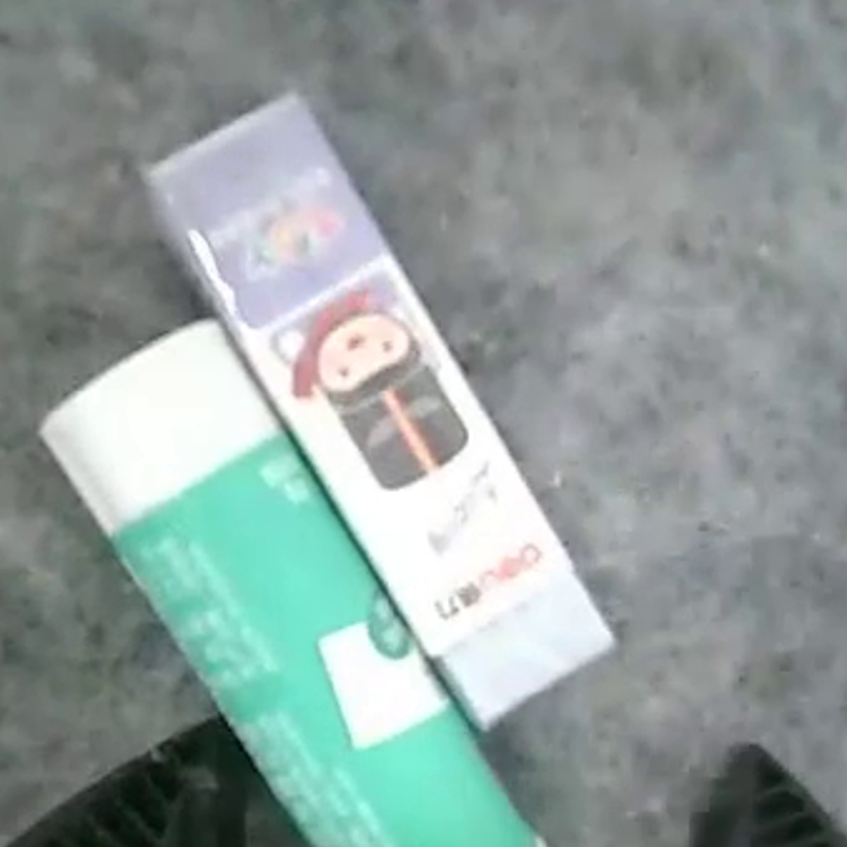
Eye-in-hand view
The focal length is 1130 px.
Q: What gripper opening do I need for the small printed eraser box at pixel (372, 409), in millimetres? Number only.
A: 17
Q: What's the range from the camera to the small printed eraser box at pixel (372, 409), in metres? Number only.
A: 0.108
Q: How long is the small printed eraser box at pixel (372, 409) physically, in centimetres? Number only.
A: 6.2
